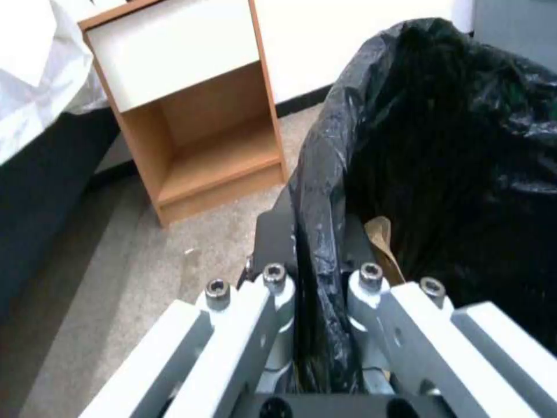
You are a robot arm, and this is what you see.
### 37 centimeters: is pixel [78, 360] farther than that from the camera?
Yep

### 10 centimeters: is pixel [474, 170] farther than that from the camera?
Yep

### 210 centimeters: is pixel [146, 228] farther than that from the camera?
Nope

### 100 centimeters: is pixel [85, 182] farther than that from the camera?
Nope

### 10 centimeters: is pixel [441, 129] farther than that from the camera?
Yep

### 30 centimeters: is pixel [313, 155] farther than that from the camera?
Nope

